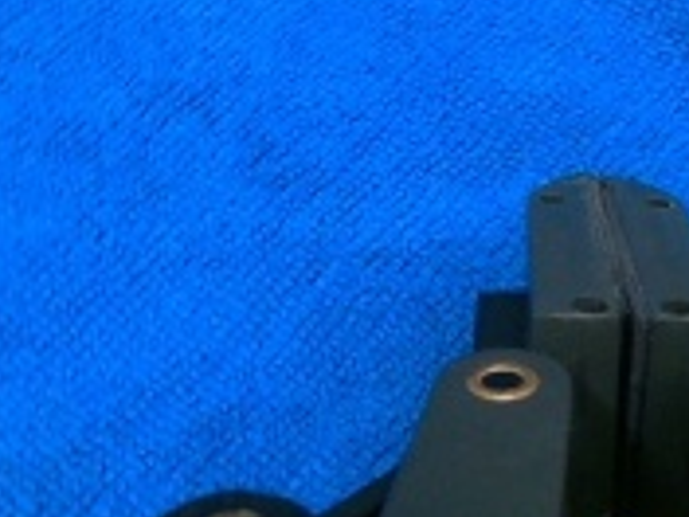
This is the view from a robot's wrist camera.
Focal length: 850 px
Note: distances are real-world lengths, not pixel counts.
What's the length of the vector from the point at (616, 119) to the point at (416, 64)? As the crow flies, the point at (616, 119) to the point at (416, 64) is 3.4 centimetres.
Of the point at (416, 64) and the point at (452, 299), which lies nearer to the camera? Of the point at (416, 64) and the point at (452, 299), the lower depth value goes to the point at (452, 299).
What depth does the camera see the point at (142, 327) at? The camera sees the point at (142, 327) at a depth of 11.9 centimetres.
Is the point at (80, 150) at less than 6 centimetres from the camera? no
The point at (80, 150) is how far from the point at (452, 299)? The distance of the point at (452, 299) from the point at (80, 150) is about 6.3 centimetres.
